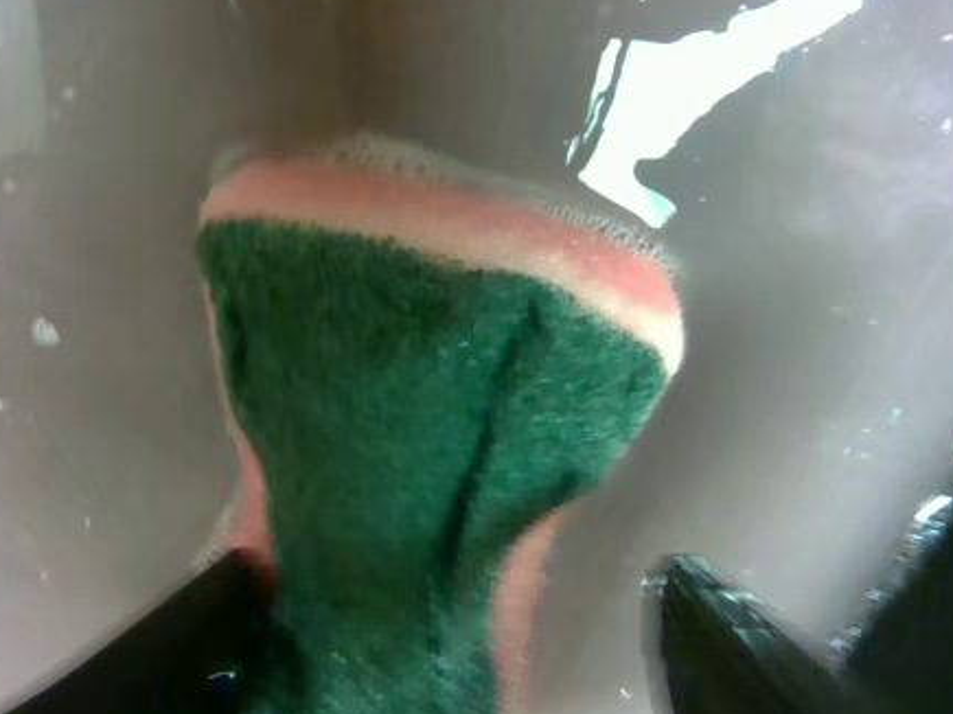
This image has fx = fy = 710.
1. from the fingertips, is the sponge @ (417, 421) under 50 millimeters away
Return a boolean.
True
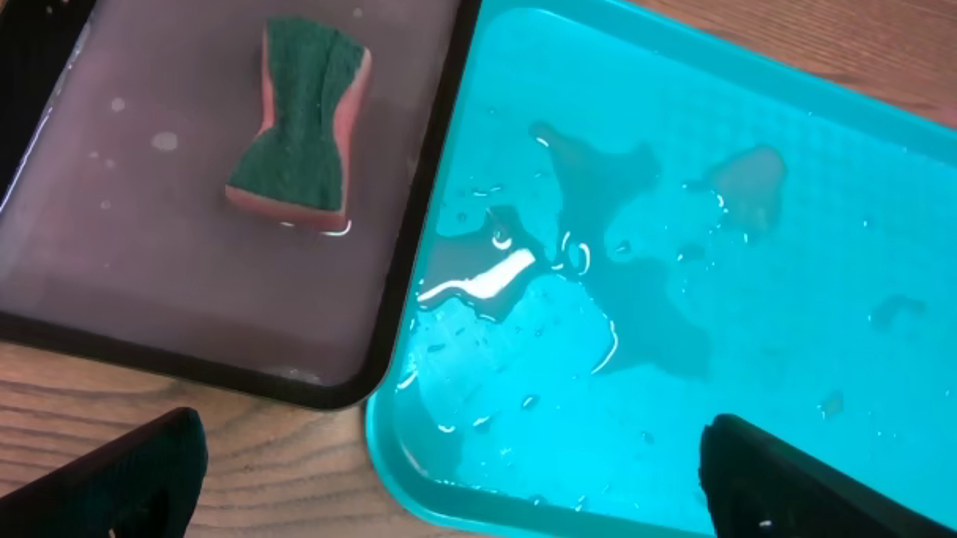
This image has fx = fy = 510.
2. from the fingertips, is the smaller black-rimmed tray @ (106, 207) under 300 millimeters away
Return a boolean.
True
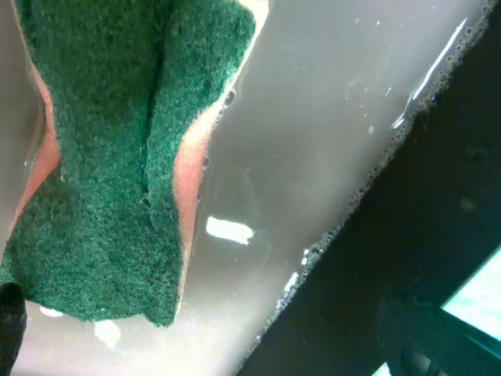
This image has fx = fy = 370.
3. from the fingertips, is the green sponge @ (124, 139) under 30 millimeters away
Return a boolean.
False
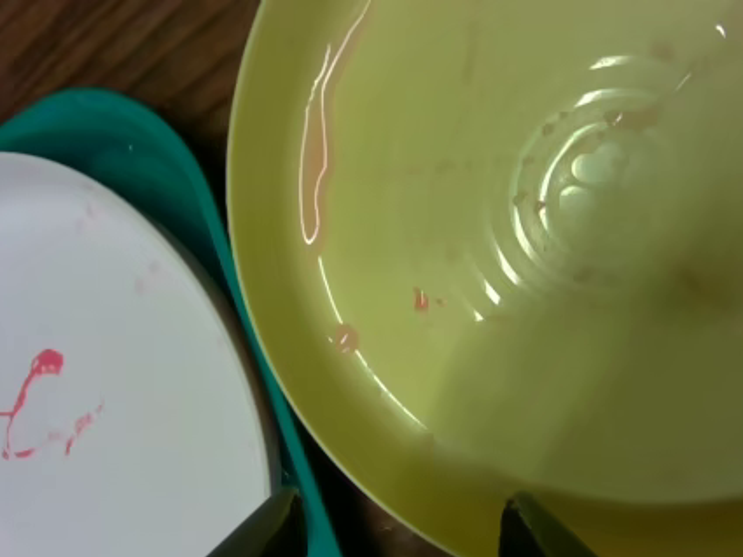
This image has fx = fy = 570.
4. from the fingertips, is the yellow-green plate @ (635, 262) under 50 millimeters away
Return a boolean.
False
